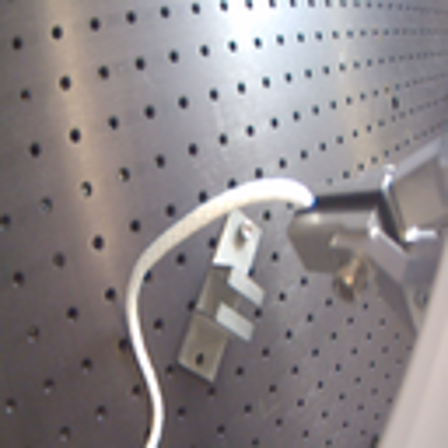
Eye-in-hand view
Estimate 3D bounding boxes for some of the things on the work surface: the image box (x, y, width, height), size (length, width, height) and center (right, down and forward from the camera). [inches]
1. silver metal bracket: [178, 210, 84, 172]; [3.5, 1.3, 1.1]; [0.2, 1.4, 9.5] in

